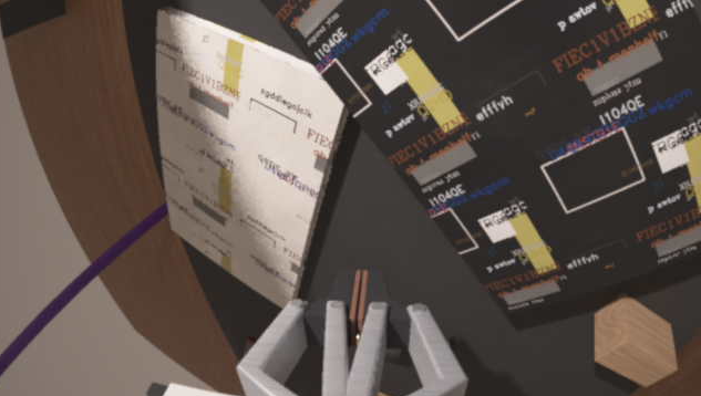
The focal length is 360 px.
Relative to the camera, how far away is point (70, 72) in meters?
1.700

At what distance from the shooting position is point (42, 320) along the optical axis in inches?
41.54

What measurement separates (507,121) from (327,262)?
0.620 feet

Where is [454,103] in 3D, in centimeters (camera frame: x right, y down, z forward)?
(4.4, -4.1, 14.6)

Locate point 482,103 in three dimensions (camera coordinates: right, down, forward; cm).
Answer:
(5.5, -4.0, 14.0)

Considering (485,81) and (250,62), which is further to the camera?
(250,62)

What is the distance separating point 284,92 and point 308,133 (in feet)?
0.092

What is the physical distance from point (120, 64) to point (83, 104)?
713 millimetres

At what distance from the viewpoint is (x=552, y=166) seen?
0.456 ft

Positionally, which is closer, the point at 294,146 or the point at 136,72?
the point at 294,146

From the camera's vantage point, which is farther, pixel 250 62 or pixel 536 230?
pixel 250 62

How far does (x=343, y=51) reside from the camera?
0.515 ft

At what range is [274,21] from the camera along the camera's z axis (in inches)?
7.45

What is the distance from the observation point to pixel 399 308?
13.1 cm

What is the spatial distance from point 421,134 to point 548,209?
70 mm

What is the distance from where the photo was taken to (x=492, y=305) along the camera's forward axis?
230mm

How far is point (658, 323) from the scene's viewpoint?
161 mm
